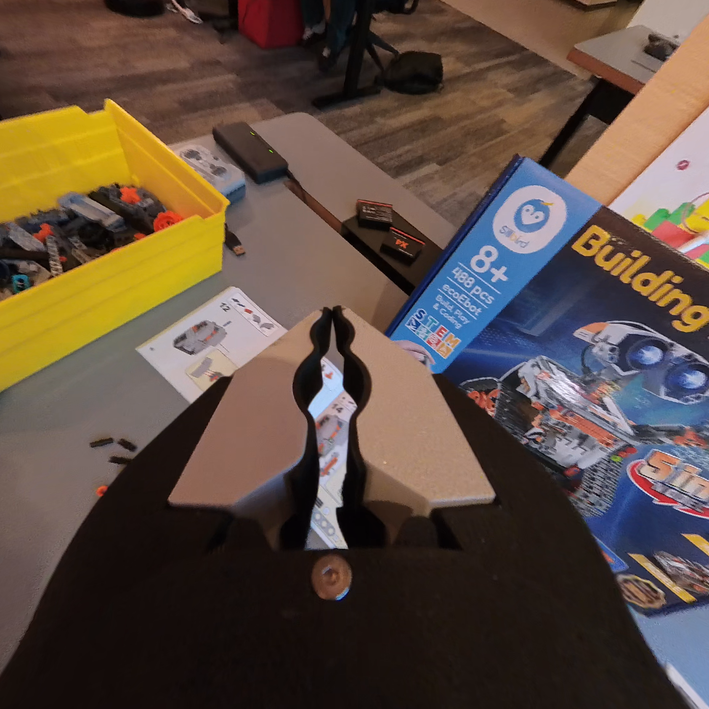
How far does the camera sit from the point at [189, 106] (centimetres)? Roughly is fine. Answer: 172cm
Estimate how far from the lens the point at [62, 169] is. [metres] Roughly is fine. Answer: 0.36m
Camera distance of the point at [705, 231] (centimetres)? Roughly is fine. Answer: 26cm
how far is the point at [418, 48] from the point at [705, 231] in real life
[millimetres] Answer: 3648mm
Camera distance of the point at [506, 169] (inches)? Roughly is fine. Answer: 10in
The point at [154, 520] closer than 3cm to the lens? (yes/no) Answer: no
